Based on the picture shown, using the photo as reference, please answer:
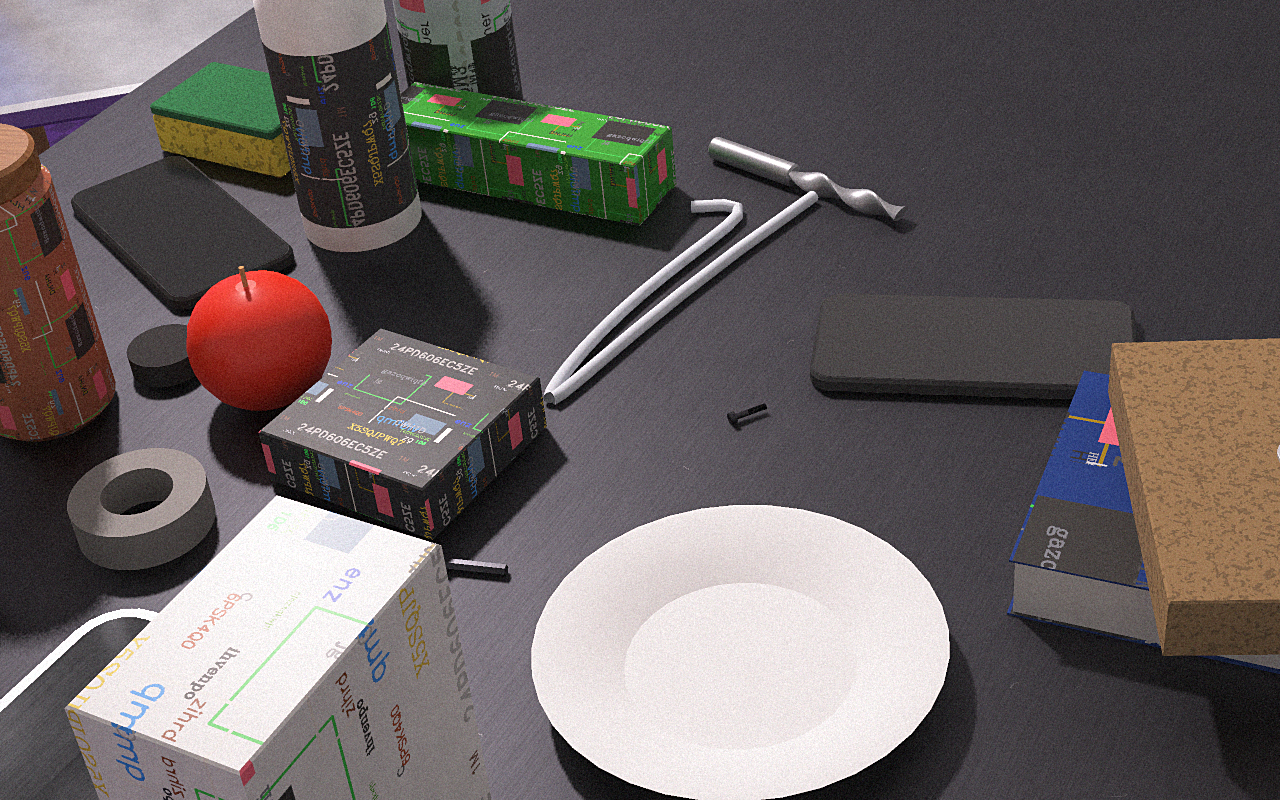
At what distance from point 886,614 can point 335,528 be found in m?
0.26

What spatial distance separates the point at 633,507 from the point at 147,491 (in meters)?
0.22

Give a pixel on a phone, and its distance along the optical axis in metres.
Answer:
(965, 344), 0.883 metres

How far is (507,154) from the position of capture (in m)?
1.02

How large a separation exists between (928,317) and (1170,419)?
175 millimetres

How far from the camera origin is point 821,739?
69.5cm

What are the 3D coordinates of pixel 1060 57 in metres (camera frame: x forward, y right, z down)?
(1.116, 0.248, -0.202)

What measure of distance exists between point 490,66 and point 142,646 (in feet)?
2.01

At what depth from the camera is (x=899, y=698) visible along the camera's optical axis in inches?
27.66

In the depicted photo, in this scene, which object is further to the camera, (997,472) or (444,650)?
(997,472)

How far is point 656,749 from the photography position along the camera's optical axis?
2.284 feet

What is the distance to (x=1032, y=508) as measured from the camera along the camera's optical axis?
0.76 m

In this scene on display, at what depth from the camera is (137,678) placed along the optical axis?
517 millimetres

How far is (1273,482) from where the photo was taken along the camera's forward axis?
0.71 meters

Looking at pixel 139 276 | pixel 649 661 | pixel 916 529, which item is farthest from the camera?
pixel 139 276

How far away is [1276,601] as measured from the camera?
666mm

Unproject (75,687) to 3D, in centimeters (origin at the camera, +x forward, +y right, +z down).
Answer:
(71.9, -21.4, 10.9)

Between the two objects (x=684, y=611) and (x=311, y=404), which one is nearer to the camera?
(x=684, y=611)
